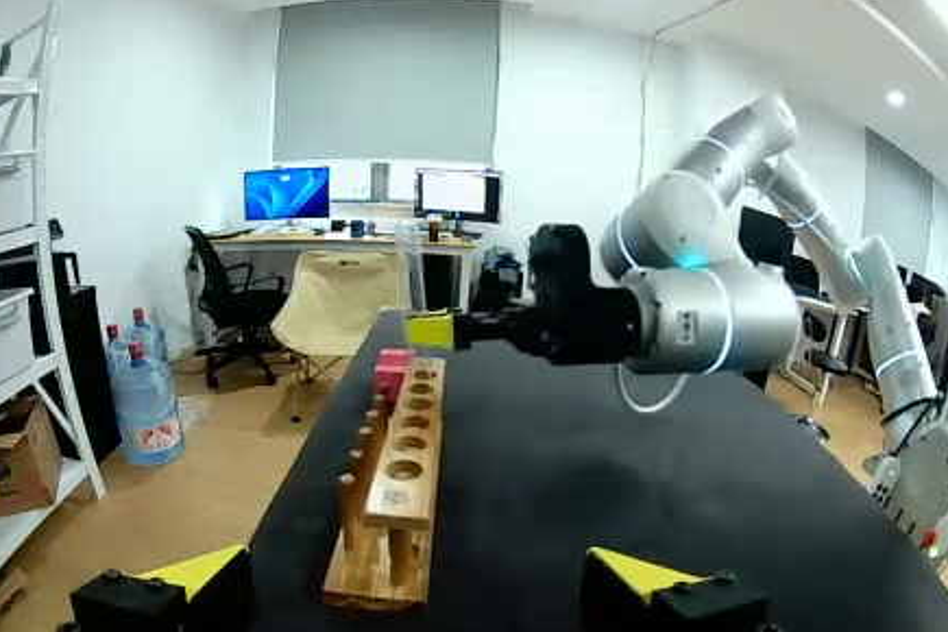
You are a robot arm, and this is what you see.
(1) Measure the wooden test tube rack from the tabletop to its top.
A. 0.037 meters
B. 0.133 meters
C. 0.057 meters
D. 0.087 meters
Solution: D
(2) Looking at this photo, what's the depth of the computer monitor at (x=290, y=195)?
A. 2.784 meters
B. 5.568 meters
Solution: A
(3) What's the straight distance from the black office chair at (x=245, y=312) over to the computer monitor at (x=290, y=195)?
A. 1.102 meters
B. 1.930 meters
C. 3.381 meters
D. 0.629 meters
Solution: A
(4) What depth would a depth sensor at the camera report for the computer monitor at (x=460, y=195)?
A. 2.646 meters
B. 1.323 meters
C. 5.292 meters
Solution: A
